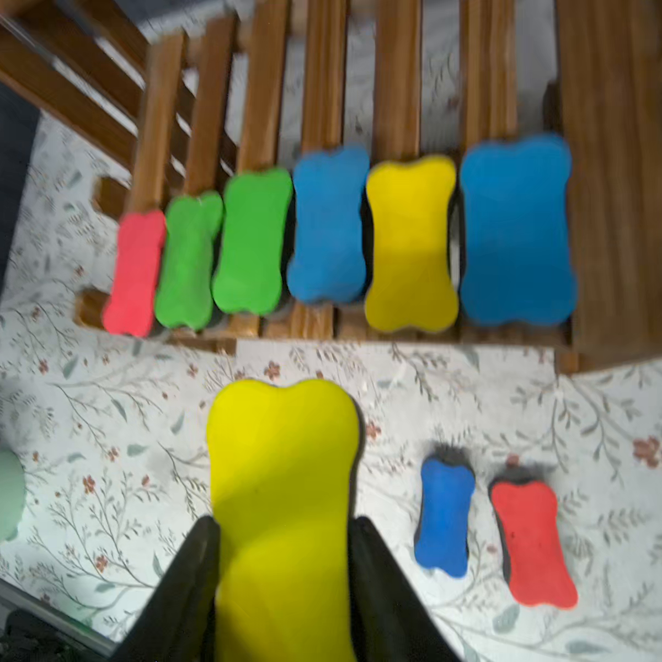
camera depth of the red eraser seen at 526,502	25.4 cm
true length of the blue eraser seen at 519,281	7.1 cm
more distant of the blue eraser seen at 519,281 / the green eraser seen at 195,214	the green eraser
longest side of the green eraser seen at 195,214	7.3 cm
